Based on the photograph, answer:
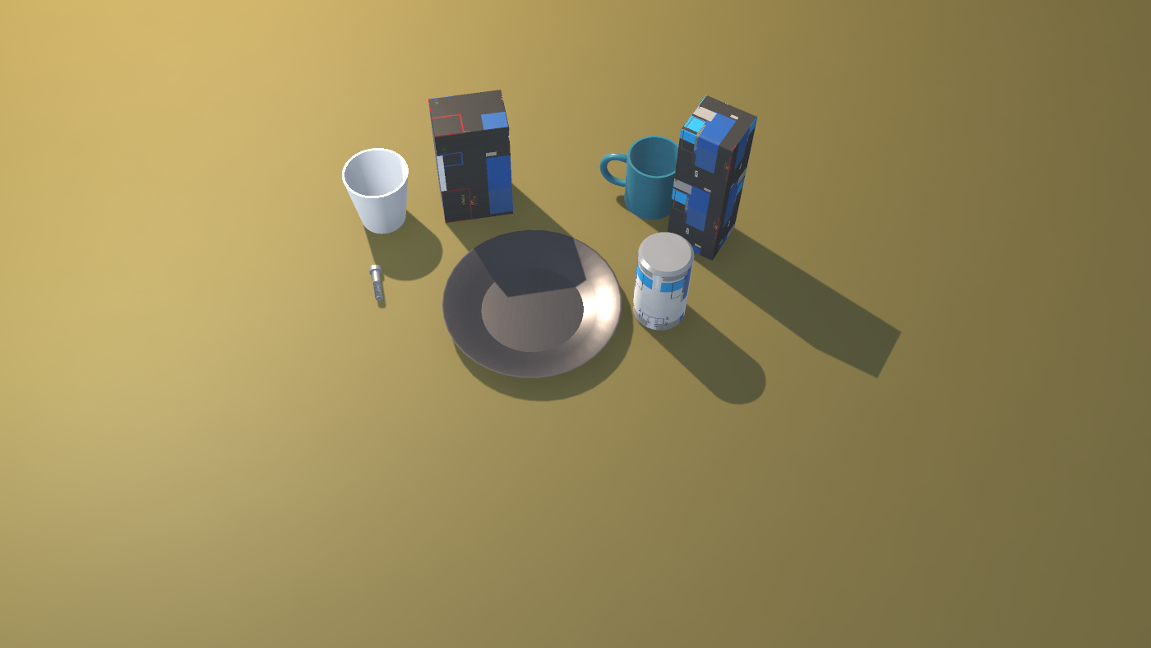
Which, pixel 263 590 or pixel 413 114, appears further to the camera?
pixel 413 114

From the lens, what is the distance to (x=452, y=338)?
139.2cm

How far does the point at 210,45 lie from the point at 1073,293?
126.4cm

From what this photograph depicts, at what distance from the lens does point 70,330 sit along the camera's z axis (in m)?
1.417

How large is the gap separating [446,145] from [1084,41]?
1.013 meters

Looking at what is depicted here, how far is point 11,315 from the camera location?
142.7 centimetres

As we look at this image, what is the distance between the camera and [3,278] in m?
1.459

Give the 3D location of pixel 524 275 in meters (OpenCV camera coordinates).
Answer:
(-0.065, -0.062, 1.468)

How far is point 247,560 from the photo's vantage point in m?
1.253

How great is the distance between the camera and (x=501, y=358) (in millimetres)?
1388

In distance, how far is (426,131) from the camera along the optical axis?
161.0cm

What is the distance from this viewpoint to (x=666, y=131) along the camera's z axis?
5.306 ft

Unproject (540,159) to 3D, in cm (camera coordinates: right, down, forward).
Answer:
(-4.9, -22.9, 158.5)

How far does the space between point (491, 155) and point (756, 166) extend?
0.390 metres

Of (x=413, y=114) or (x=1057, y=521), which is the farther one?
(x=413, y=114)

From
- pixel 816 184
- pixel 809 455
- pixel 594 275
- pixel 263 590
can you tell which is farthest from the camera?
pixel 816 184

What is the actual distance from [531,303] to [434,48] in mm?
491

